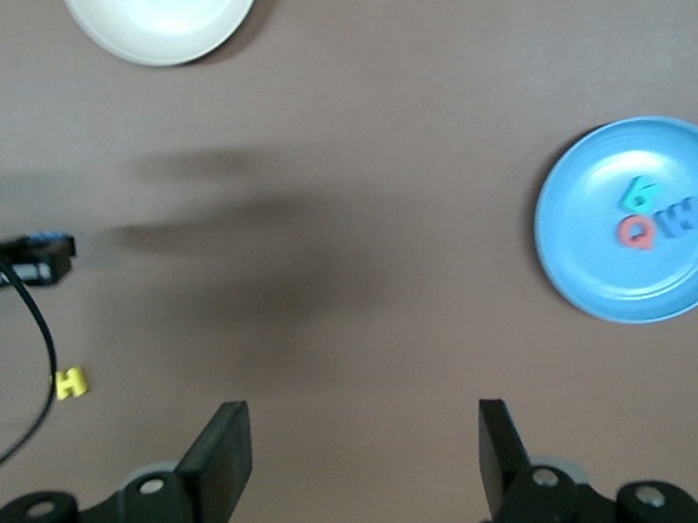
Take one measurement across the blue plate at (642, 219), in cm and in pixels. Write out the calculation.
True size ≈ 19.8 cm
Opposite edges: (643, 117), (643, 322)
Size in pixels = 322 - 117 = 205 px
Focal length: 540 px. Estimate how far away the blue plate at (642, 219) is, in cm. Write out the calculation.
Distance from the camera = focal length * true size / size in pixels = 540 * 19.8 / 205 = 52.2 cm
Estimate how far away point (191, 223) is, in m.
0.57
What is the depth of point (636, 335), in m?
0.55
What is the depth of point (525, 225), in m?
0.54
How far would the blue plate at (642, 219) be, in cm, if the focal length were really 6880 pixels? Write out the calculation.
Distance from the camera = focal length * true size / size in pixels = 6880 * 19.8 / 205 = 664.5 cm
